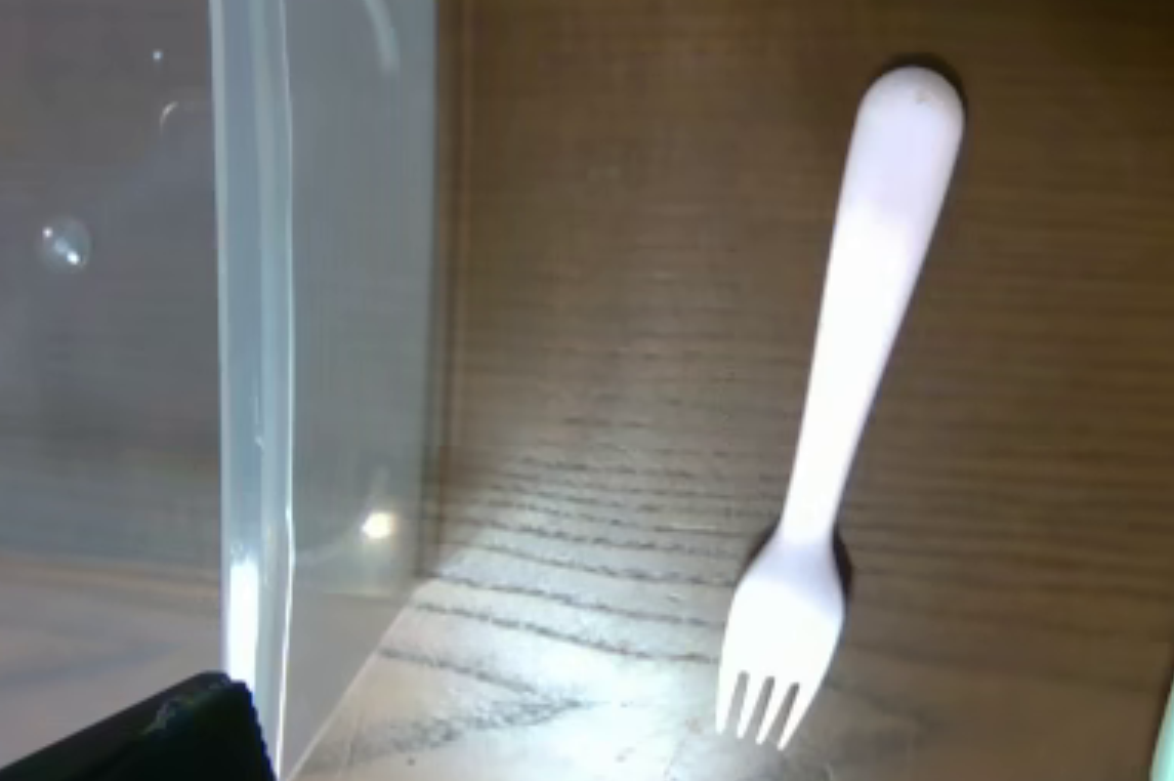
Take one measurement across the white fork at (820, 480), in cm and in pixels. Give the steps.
True size ≈ 15.6 cm
Edge pixels: (756, 732), (926, 70)
Size in the image = √((926 - 756)² + (732 - 70)²) = 683 px
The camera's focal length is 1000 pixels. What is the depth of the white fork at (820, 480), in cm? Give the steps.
Depth = focal length · true size / size in the image = 1000 · 15.6 / 683 = 22.8 cm
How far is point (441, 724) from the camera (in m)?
0.248
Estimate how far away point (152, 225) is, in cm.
22.4
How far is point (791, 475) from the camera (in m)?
0.228
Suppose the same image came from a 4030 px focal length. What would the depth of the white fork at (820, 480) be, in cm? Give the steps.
Depth = focal length · true size / size in the image = 4030 · 15.6 / 683 = 92.0 cm
